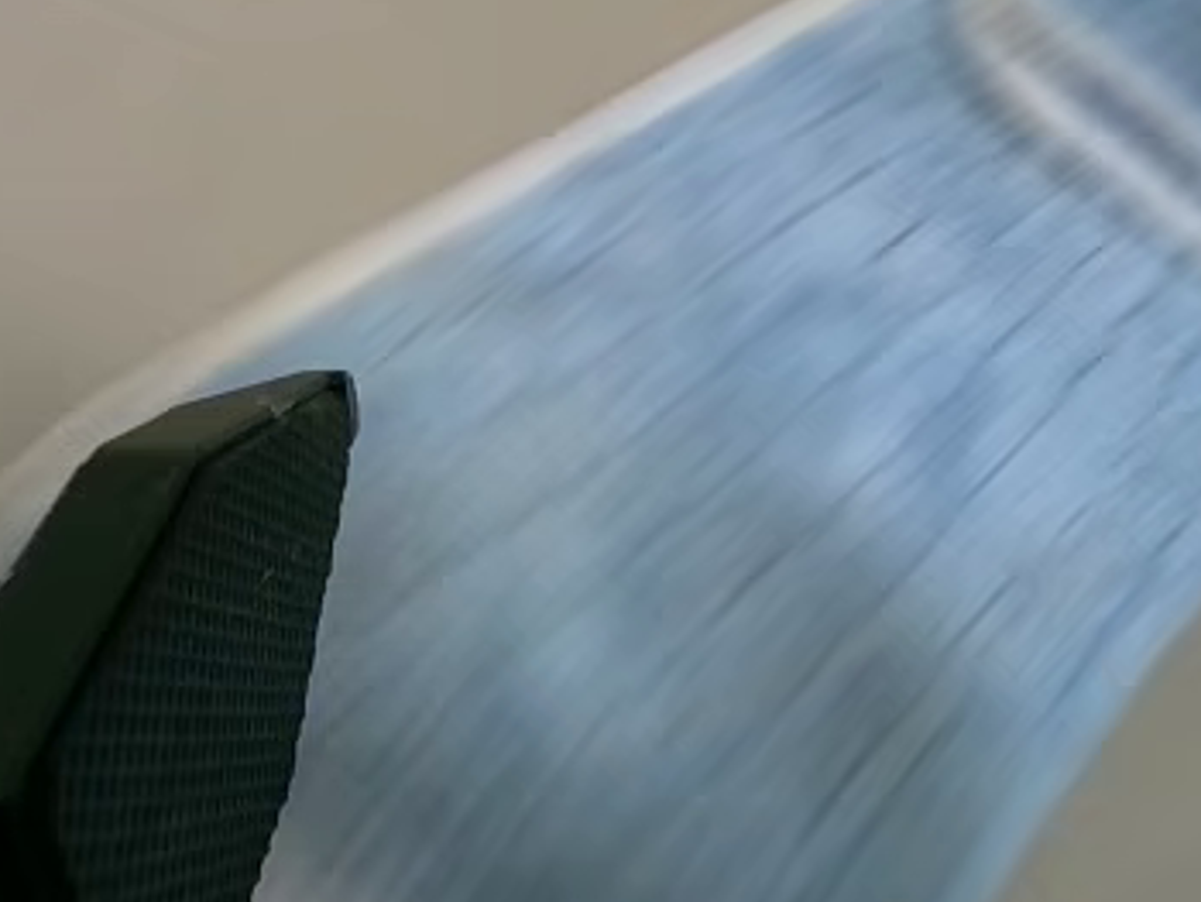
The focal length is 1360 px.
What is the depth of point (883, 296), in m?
0.203
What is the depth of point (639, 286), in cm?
18.9
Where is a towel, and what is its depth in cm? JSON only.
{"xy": [869, 612], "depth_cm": 16.7}
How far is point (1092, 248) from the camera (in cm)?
22.6
